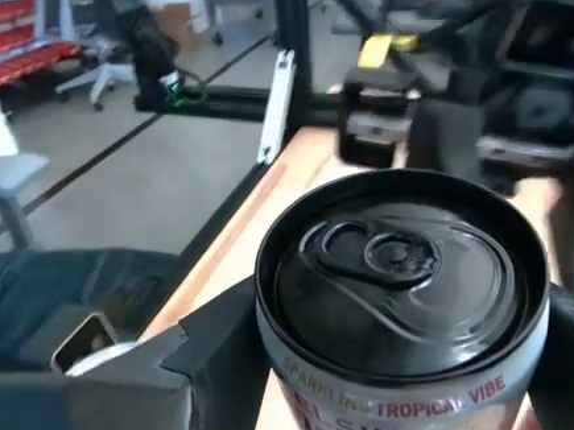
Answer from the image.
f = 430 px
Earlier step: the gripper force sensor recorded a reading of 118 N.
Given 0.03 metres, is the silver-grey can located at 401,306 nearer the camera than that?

No.

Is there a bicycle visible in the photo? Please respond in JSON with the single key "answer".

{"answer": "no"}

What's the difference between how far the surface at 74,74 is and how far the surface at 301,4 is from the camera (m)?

Approx. 2.485 metres.

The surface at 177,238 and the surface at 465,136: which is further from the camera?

The surface at 177,238.

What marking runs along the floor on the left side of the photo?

A dark straight line

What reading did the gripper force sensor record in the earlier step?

The gripper force sensor recorded a reading of 118 N.

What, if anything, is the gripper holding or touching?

A beverage can

